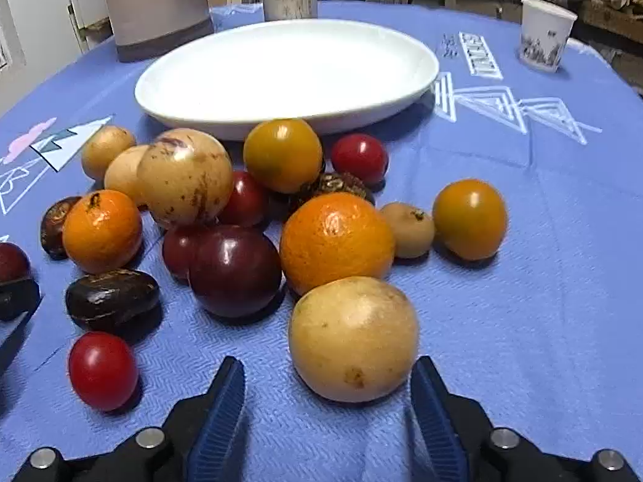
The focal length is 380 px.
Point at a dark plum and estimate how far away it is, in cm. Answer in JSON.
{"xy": [234, 268], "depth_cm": 14.4}
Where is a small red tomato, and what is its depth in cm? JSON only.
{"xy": [104, 370], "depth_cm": 12.2}
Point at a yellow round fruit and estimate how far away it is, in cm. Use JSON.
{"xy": [352, 338], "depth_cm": 11.4}
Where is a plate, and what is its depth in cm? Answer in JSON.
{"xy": [288, 72], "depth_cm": 32.0}
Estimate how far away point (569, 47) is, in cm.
43.6
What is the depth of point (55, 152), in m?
0.28
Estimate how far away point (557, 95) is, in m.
0.31
